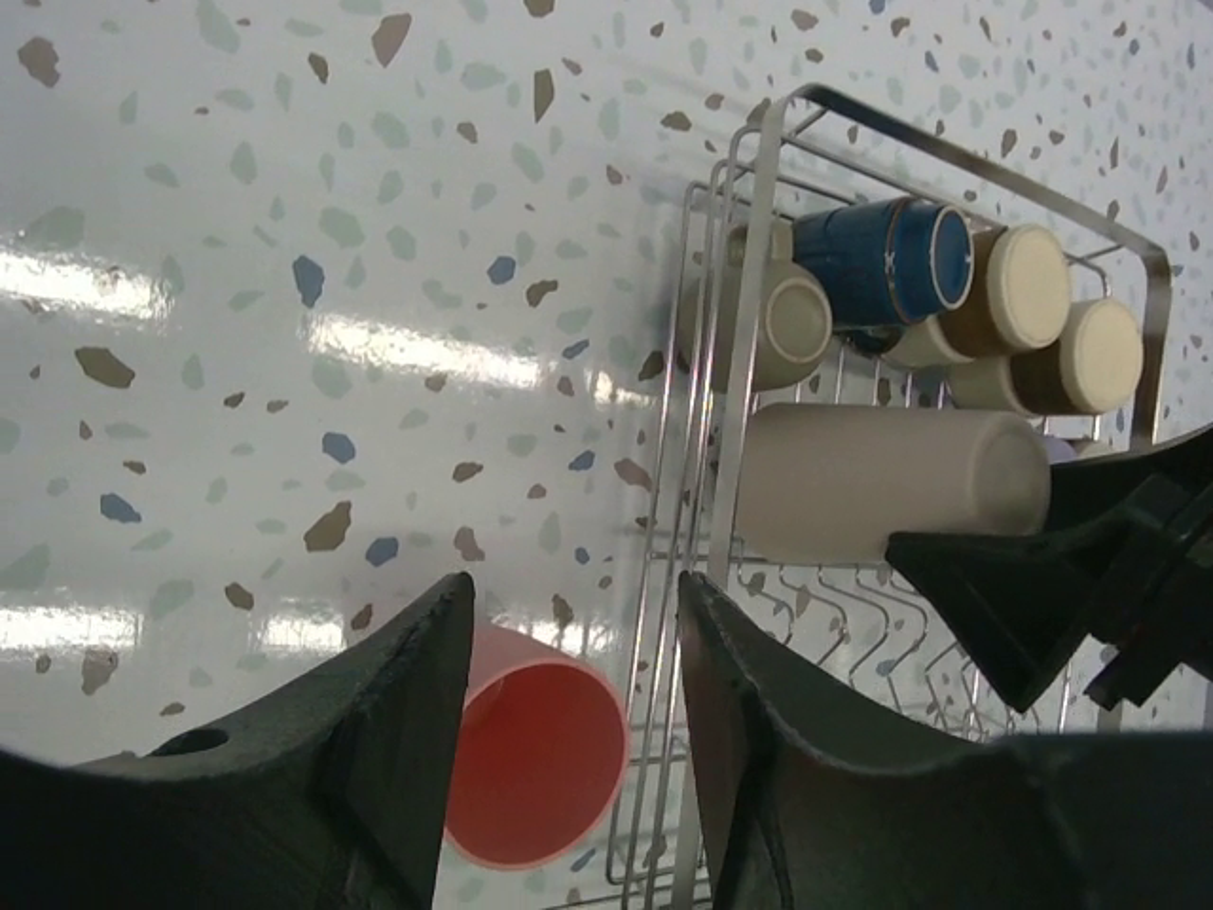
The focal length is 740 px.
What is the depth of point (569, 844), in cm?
27.4
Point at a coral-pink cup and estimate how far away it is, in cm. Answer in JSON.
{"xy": [541, 757], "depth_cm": 30.9}
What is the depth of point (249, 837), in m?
0.05
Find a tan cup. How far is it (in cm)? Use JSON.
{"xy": [793, 308], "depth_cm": 34.2}
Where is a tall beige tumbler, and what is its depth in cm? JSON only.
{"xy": [836, 474], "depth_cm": 32.0}
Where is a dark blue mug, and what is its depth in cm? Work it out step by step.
Pixel: (891, 264)
Edge pixels: (875, 203), (894, 325)
Span in pixels = √((894 − 875)² + (325 − 203)²) = 123 px
Real span ≈ 6.0 cm
Depth = focal length × real span / span in pixels = 740 × 6.0 / 123 = 36.1 cm
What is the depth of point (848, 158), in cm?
46.0
